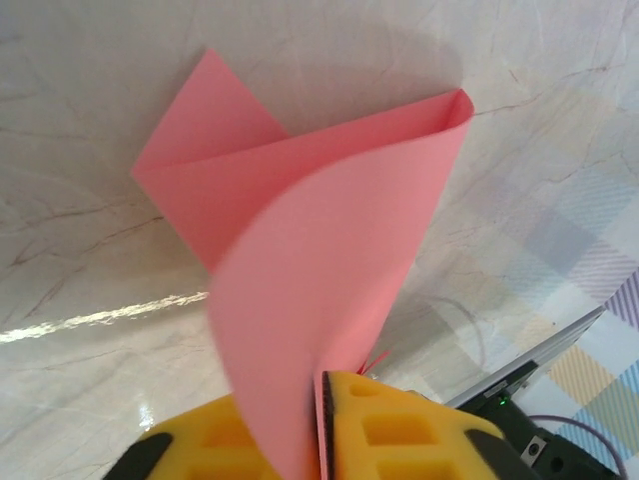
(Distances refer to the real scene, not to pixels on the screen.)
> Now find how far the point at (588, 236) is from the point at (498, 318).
about 8.2 cm
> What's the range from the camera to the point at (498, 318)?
about 26.7 cm
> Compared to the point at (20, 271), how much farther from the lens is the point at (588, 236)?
about 19.8 cm
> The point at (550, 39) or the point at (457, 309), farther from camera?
the point at (457, 309)
